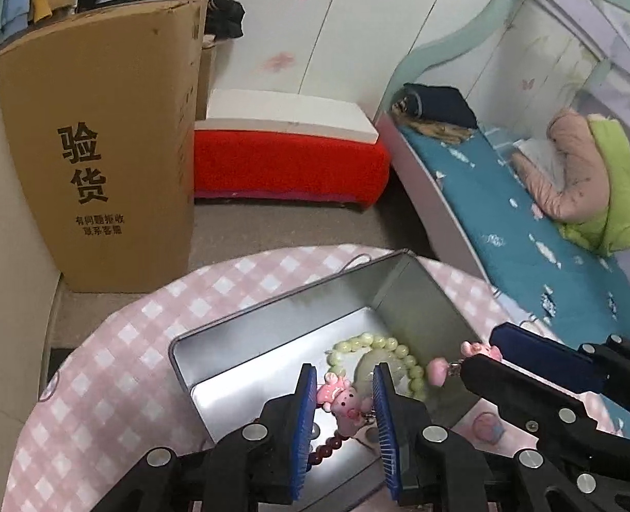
What's the front-to-back distance from pixel (253, 466) to pixel (594, 128), relative to the camera? Answer: around 850 millimeters
What's the front-to-back distance from pixel (516, 462) to pixel (262, 195), relative to the camera? Answer: around 1180 millimeters
What's the front-to-back distance from pixel (145, 243) to pixel (307, 143), relative to the camera? Answer: around 275 millimeters
How far are pixel (262, 195) and pixel (594, 128) from each other? Answer: around 1484 millimeters
